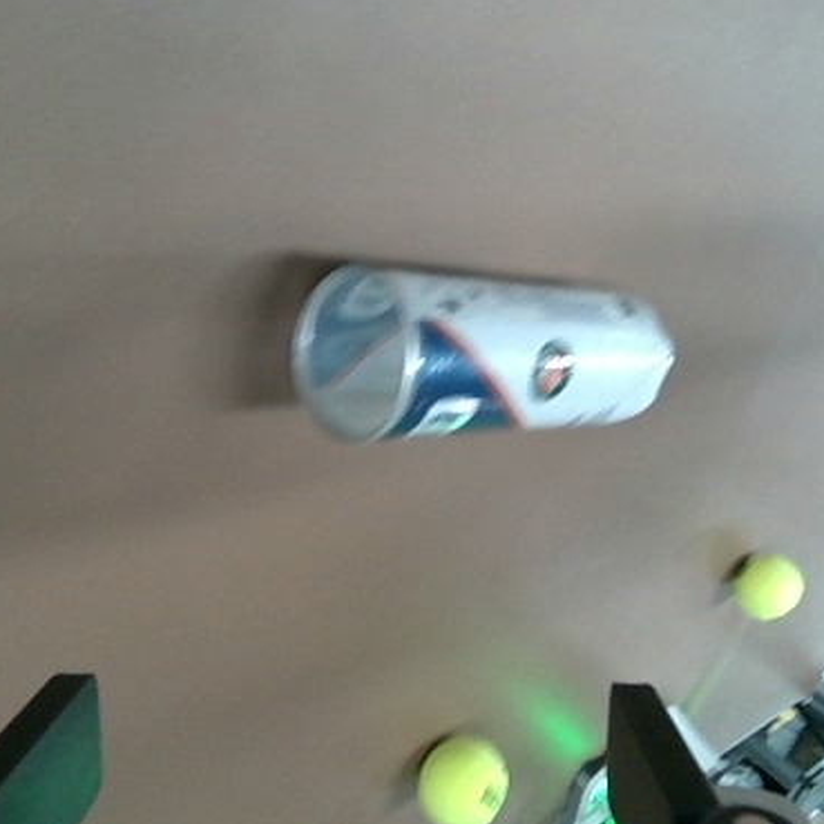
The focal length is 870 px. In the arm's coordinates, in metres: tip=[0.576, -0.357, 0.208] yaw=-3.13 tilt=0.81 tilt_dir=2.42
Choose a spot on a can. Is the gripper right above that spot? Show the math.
Can: at (405, 353)
Spot straight below the gripper: (5, 320)
Offset right in the picture ≈ 0.129 m
Offset up in the picture ≈ -0.033 m
Picture right, in the arm's axes = (cos(yaw), sin(yaw)) = (cos(-3.13), sin(-3.13)) = (-1.000, -0.012)
Picture up, in the arm's axes = (-sin(yaw), cos(yaw)) = (0.012, -1.000)
Move = offset right × picture right + offset up × picture up = 0.129 × (-1.000, -0.012) + (-0.033) × (0.012, -1.000) = (-0.129, 0.031) m
New position = tip + move = (0.576, -0.357) + (-0.129, 0.031) = (0.447, -0.326) m
Distance to move = √((-0.129)² + 0.031²) = 0.133 m
Lined up (within 0.02 m)? 0.133 ≥ 0.02, so no
